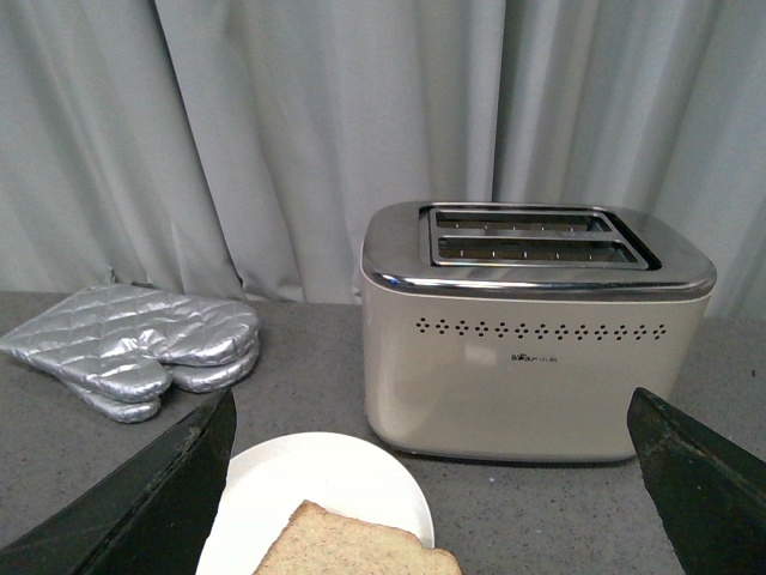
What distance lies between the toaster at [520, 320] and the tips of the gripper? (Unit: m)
0.231 metres

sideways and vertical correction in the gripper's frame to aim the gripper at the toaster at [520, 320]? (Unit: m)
right: 0.082 metres / down: 0.104 metres

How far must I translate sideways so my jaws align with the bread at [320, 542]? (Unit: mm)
left: 51 millimetres

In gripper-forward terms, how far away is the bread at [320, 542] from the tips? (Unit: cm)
11.8 centimetres

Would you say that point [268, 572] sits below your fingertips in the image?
yes

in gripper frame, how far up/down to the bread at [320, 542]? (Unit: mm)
down: 238 millimetres

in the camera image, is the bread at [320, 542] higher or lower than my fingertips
lower

